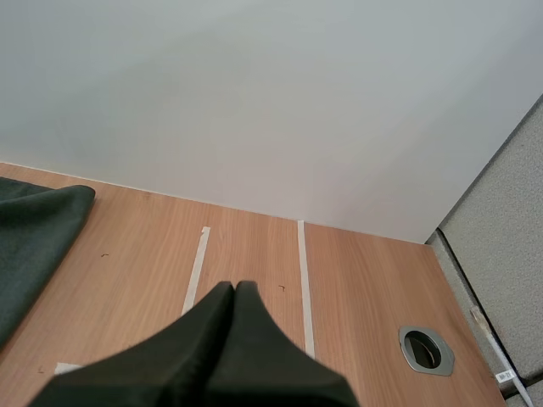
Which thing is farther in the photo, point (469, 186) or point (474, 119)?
point (469, 186)

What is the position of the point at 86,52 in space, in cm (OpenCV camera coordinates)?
(-24.0, -19.7, 41.4)

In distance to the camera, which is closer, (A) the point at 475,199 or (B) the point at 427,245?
(A) the point at 475,199

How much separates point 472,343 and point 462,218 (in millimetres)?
206

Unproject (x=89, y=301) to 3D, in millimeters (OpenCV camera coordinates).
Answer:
(-229, 117, 401)

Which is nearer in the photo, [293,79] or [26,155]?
[293,79]

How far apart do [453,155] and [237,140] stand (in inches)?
13.24

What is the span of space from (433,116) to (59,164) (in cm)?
58.8

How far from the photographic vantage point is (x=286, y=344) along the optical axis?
0.235ft

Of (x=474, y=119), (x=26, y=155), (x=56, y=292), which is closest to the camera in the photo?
(x=56, y=292)

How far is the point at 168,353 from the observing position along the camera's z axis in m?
0.062

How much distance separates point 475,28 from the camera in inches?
15.37

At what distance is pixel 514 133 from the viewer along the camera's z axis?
1.602ft

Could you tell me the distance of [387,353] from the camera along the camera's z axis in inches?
17.68

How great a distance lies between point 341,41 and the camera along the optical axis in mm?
400

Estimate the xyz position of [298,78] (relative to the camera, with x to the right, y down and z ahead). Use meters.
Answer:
(0.030, -0.169, 0.431)

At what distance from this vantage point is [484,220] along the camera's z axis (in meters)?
0.527

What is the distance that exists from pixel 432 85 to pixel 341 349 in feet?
1.226

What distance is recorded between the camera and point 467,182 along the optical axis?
543 millimetres

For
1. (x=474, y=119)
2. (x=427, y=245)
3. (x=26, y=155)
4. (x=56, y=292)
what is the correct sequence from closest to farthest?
1. (x=56, y=292)
2. (x=474, y=119)
3. (x=26, y=155)
4. (x=427, y=245)

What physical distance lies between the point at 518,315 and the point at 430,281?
0.143 m

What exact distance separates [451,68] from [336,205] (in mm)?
269

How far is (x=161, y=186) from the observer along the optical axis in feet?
1.854
